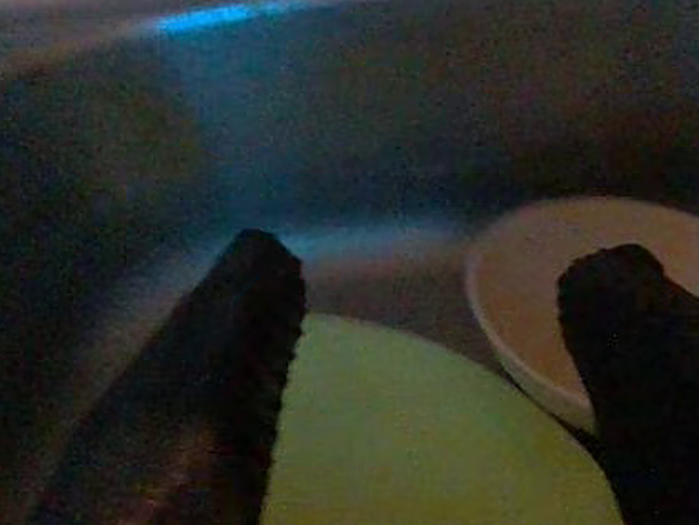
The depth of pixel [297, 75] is 36 centimeters.
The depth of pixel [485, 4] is 33 centimeters.
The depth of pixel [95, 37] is 34 centimeters.
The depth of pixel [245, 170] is 39 centimeters.
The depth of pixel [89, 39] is 34 centimeters.
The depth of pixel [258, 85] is 36 centimeters.
